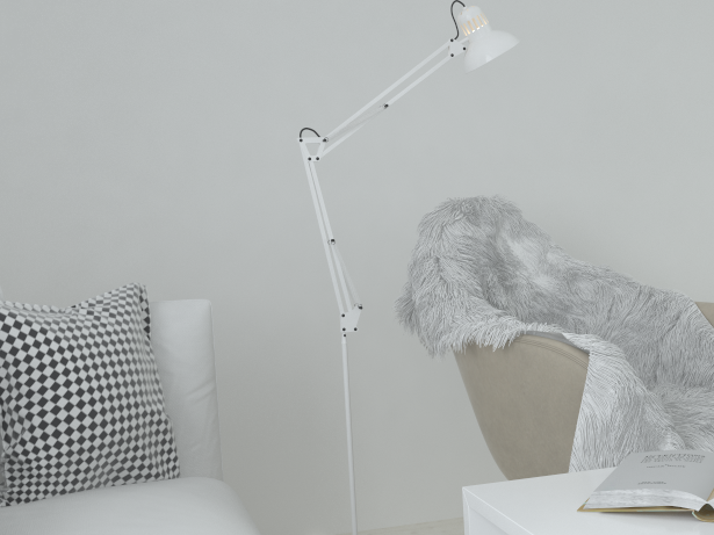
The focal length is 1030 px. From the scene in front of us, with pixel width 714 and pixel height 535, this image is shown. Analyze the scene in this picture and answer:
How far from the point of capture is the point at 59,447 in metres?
1.86

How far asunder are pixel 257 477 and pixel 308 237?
2.32 ft

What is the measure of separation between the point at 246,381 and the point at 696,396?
50.4 inches

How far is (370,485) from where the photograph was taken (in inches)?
121

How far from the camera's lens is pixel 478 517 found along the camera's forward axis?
1531 mm

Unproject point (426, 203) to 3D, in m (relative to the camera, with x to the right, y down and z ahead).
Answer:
(0.21, -0.19, 3.08)

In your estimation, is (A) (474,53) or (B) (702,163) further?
(B) (702,163)

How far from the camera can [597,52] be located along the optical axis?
3.21m

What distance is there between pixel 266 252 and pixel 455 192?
1.98 ft

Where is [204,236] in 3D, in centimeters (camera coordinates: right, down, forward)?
(-43, -9, 292)

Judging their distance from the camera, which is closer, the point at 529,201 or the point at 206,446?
the point at 206,446

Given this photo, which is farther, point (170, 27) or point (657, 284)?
point (657, 284)

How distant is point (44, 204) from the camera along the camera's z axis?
281cm

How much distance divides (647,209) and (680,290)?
0.29 m

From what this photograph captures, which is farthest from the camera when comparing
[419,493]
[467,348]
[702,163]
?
[702,163]

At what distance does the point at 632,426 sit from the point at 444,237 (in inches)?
29.5

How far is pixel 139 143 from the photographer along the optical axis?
287 cm

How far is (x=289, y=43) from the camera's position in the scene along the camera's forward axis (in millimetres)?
2962

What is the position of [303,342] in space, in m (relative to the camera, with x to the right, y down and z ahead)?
(-0.15, 0.22, 3.00)

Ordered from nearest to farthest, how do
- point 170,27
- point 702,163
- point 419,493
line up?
point 170,27 < point 419,493 < point 702,163

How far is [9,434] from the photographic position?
6.10 ft

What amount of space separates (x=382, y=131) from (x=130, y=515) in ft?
5.38

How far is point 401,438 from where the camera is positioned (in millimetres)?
3084
